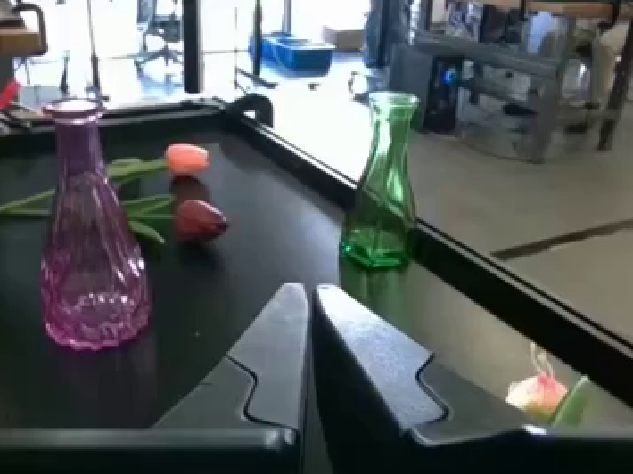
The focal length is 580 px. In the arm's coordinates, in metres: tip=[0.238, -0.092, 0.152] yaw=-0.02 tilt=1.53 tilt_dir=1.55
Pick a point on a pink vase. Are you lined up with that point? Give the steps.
Pink vase: at (93, 230)
Going straight down, the gripper lands: below the picture
Offset right in the picture ≈ -0.108 m
Offset up in the picture ≈ 0.206 m
Picture right, in the arm's axes = (cos(yaw), sin(yaw)) = (cos(-0.02), sin(-0.02)) = (1.000, -0.020)
Picture up, in the arm's axes = (-sin(yaw), cos(yaw)) = (0.020, 1.000)
Move = offset right × picture right + offset up × picture up = -0.108 × (1.000, -0.020) + 0.206 × (0.020, 1.000) = (-0.104, 0.208) m
New position = tip + move = (0.238, -0.092) + (-0.104, 0.208) = (0.134, 0.116) m
Length of the move = √((-0.104)² + 0.208²) = 0.233 m
Lined up (within 0.02 m)? 0.233 ≥ 0.02, so no
